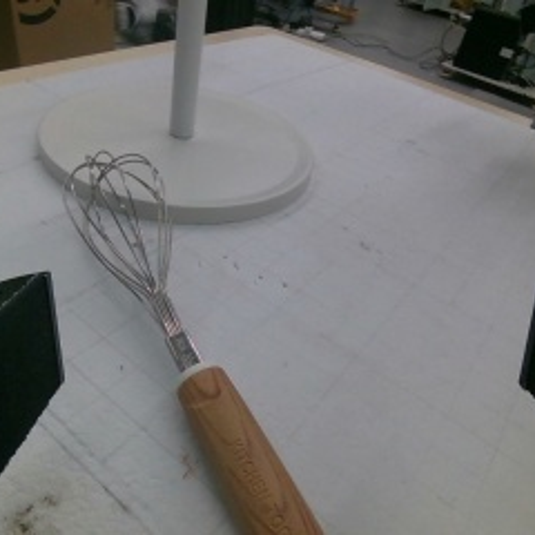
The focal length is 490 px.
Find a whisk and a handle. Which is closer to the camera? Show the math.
Whisk: pixel (105, 195), depth ≈ 30.5 cm
Handle: pixel (268, 504), depth ≈ 16.4 cm
Depths: 16.4 < 30.5
Closer: handle
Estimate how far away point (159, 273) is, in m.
0.27
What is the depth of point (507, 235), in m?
0.37
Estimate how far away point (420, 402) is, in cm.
22.9
